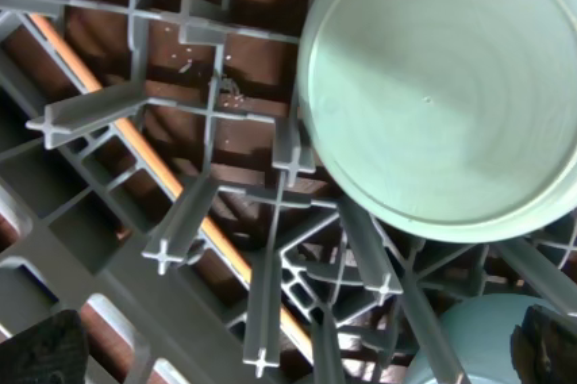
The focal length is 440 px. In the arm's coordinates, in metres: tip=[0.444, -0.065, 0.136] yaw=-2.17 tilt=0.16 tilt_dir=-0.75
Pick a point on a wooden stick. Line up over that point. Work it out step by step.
Wooden stick: pixel (292, 330)
Spot straight below the gripper: (288, 187)
Offset right in the picture ≈ 0.002 m
Offset up in the picture ≈ -0.081 m
Picture right, in the arm's axes = (cos(yaw), sin(yaw)) = (cos(-2.17), sin(-2.17)) = (-0.564, -0.826)
Picture up, in the arm's axes = (-sin(yaw), cos(yaw)) = (0.826, -0.564)
Move = offset right * picture right + offset up * picture up = 0.002 * (-0.564, -0.826) + (-0.081) * (0.826, -0.564) = (-0.068, 0.044) m
New position = tip + move = (0.444, -0.065) + (-0.068, 0.044) = (0.376, -0.021) m
Length of the move = sqrt((-0.068)^2 + 0.044^2) = 0.081 m
Lined up before moving (within 0.02 m)? 0.081 >= 0.02, so no
